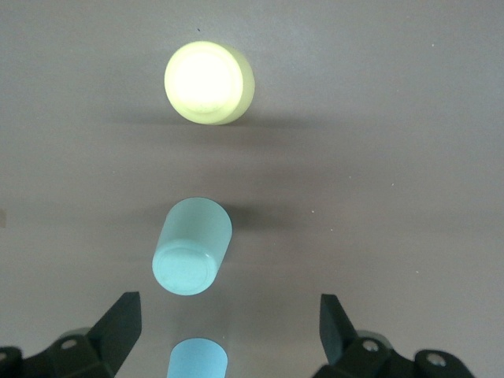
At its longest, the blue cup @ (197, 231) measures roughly 10.0 cm.
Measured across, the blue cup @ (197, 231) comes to 6.2 cm.
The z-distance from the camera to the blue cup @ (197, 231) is 27.4 cm.
